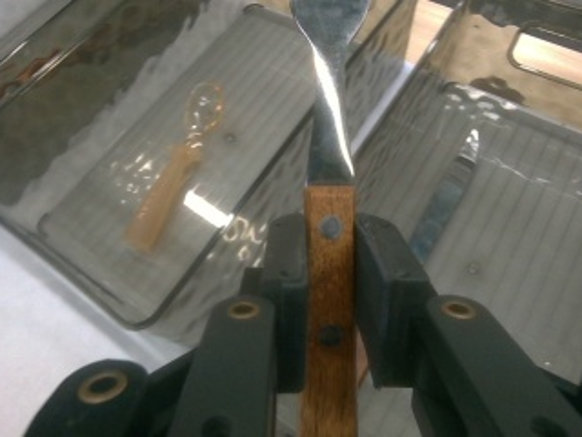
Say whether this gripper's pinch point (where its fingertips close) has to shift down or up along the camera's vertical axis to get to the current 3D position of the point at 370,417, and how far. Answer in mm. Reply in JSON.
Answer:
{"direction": "down", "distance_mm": 94}

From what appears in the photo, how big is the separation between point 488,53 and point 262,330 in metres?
0.275

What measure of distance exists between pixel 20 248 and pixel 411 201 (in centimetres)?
26.1

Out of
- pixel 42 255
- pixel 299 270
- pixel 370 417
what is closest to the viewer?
pixel 299 270

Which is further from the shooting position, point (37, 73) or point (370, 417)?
point (37, 73)

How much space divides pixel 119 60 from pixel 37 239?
5.31 inches

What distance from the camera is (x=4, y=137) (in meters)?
0.227

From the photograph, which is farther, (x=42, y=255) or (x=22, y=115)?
(x=42, y=255)

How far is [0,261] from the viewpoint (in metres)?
0.262

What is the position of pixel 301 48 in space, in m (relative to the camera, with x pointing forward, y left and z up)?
(0.319, -0.008, 0.138)

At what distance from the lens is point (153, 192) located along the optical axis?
25.6 cm

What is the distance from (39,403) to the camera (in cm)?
22.1

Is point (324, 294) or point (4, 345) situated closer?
point (324, 294)

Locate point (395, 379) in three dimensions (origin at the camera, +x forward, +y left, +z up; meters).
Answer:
(0.076, -0.020, -0.031)

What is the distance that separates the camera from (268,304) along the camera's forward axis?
71 mm

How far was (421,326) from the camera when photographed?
7.1 cm

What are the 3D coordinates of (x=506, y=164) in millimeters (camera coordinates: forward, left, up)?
(257, -141, 35)

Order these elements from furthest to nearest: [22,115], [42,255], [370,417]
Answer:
[42,255], [22,115], [370,417]

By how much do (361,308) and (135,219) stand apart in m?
0.196

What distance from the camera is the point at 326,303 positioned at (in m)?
0.087

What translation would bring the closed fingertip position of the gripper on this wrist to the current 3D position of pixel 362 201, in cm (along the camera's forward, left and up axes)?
(13.3, -3.5, 1.9)

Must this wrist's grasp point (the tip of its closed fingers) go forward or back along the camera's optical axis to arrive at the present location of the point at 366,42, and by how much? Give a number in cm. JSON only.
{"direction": "forward", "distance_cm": 10.2}

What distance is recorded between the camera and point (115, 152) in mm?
290

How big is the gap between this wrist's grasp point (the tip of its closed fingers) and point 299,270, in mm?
37

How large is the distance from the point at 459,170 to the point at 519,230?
5.2 cm

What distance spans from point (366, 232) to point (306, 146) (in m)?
0.131

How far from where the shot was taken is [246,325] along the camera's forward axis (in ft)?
0.218
